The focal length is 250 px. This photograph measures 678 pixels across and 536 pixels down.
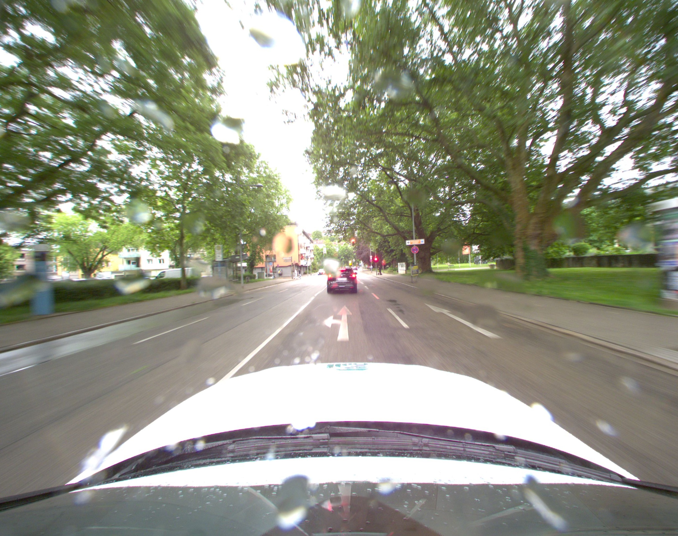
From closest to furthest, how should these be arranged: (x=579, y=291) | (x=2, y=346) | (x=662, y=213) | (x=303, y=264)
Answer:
(x=2, y=346), (x=662, y=213), (x=579, y=291), (x=303, y=264)

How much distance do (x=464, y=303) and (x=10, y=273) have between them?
71.1 metres

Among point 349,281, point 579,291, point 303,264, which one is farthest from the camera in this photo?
point 303,264

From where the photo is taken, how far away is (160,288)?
19.9 m

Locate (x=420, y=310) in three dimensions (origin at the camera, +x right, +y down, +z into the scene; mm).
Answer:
(2669, 1501, 8782)

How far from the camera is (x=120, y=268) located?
5511 cm

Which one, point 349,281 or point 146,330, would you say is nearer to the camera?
point 146,330

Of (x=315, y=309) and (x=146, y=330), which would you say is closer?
(x=146, y=330)

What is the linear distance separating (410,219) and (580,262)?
64.3 feet

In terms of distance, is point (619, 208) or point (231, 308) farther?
point (619, 208)

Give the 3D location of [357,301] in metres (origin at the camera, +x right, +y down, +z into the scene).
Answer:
(0.63, 1.58, 11.54)

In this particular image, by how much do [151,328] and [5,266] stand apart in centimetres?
6305

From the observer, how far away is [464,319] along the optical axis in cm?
725

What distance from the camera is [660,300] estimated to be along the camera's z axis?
22.5 ft

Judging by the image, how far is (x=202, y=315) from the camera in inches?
371

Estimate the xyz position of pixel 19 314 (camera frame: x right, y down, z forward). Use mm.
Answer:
(-12652, 1845, 9886)

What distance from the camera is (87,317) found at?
9757mm

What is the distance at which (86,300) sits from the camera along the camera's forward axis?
540 inches

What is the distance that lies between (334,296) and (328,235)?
20.1m

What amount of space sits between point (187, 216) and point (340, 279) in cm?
1391

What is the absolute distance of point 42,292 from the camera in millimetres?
10121

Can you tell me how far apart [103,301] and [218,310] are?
7551mm

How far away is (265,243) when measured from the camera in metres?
33.5
